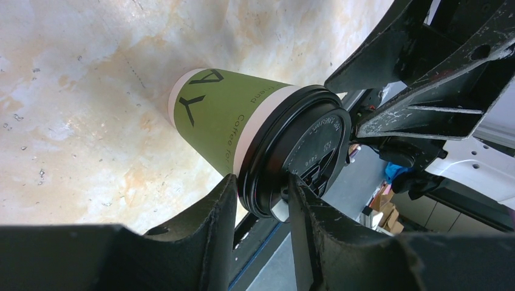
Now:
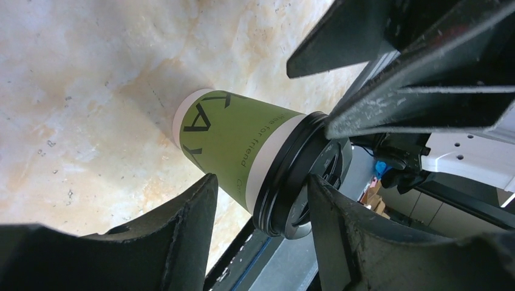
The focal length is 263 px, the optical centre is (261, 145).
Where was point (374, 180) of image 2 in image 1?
[384, 185]
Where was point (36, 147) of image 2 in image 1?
[1, 120]
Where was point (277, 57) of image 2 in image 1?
[272, 44]
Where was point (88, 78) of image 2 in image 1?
[59, 50]
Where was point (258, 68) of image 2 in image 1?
[251, 54]
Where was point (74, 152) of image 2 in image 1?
[45, 129]
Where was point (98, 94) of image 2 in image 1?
[70, 68]
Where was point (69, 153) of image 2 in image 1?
[39, 129]
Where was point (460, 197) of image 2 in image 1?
[479, 208]
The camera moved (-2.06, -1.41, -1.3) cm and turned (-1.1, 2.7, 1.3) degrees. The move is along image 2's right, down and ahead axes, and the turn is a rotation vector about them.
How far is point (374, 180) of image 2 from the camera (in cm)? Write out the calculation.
Match in image 1: (384, 185)
Lens distortion: small
Without the rotation = (384, 185) rotated by (1.1, -2.7, -1.3) degrees = (370, 176)
Shift in x = 370 - 374 = -4 px, too small to triangulate
Depth ≈ 97.5 cm
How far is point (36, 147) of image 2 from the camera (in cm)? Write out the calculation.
Match in image 1: (1, 120)
Lens distortion: small
Without the rotation = (1, 120) rotated by (1.1, -2.7, -1.3) degrees = (-26, 120)
Shift in x = -26 - 36 = -62 px
Pixels from centre = -26 - 261 = -287 px
Depth = (focal length * move right - pixels from centre * move ahead) / shift = (263 * (-2.06) - (-287) * (-1.3)) / (-62) = (-541.78 - 373.1) / (-62) = -914.88 / (-62) = 14.8 cm
